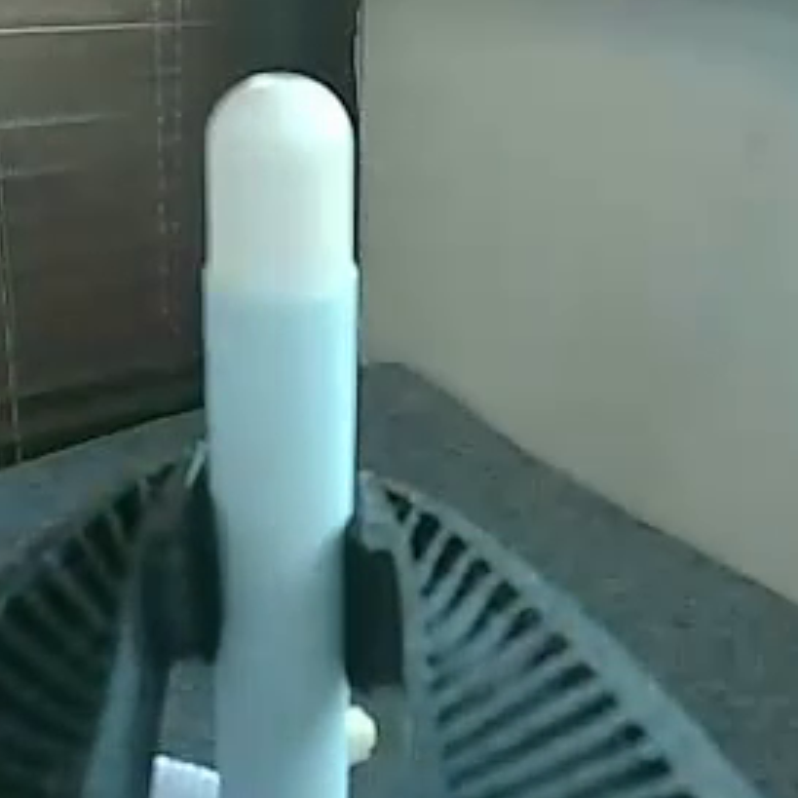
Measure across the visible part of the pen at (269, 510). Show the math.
Physical span ≈ 1.3 cm
Edge pixels: (215, 512), (353, 508)
Span in pixels = √((353 - 215)² + (512 - 508)²) = 138 px
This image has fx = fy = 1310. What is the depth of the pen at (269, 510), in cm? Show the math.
Depth = focal length × physical span / span in pixels = 1310 × 1.3 / 138 = 12.3 cm
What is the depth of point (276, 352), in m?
0.113
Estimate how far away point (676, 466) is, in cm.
56.0
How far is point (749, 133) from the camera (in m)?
0.486
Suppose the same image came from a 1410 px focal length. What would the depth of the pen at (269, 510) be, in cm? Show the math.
Depth = focal length × physical span / span in pixels = 1410 × 1.3 / 138 = 13.3 cm
